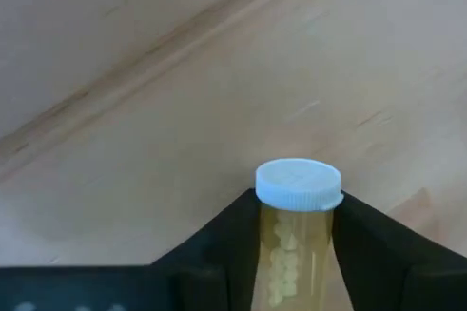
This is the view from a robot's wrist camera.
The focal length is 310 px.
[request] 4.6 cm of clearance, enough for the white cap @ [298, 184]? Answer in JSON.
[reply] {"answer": true}
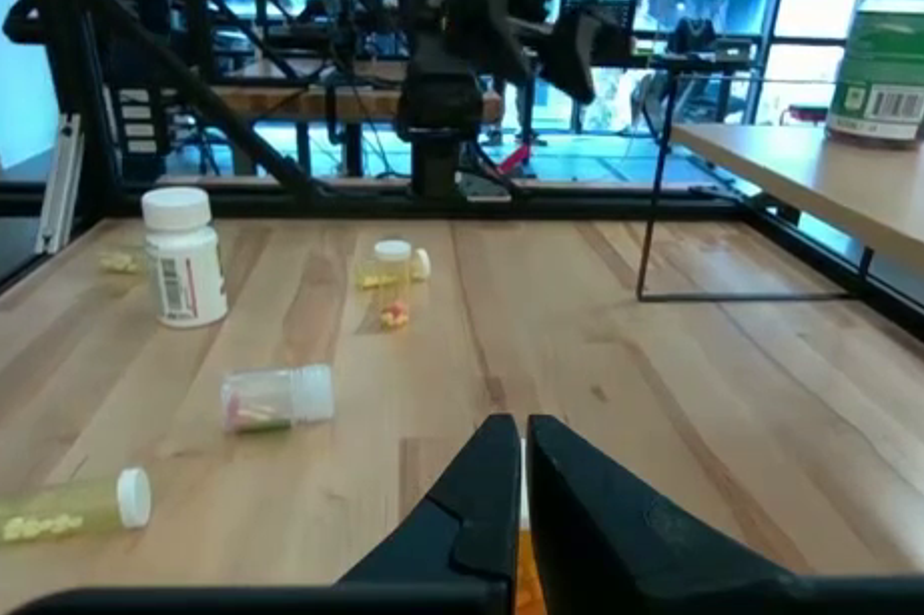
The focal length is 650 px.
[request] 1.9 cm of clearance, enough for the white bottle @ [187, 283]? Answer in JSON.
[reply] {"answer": false}
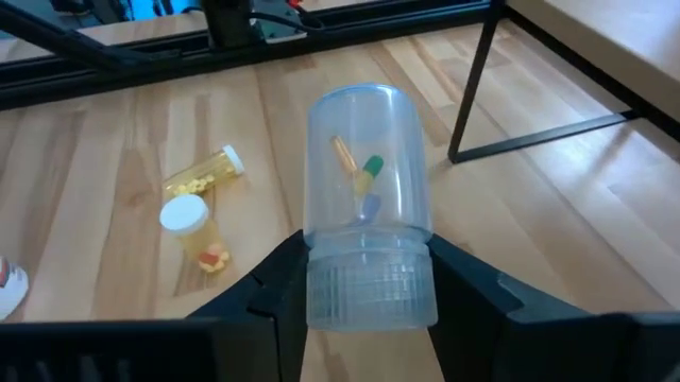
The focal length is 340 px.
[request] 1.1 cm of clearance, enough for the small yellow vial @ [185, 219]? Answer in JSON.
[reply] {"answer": false}
